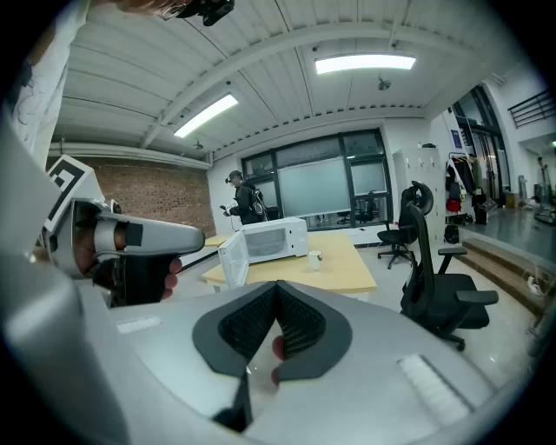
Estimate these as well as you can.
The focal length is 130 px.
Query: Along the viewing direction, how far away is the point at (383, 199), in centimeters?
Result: 247.8 centimeters
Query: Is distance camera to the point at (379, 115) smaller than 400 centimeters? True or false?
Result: True
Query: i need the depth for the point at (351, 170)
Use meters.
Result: 2.623 meters
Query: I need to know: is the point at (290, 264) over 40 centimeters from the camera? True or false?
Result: True
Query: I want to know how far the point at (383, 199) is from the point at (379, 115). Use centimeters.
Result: 181.9 centimeters
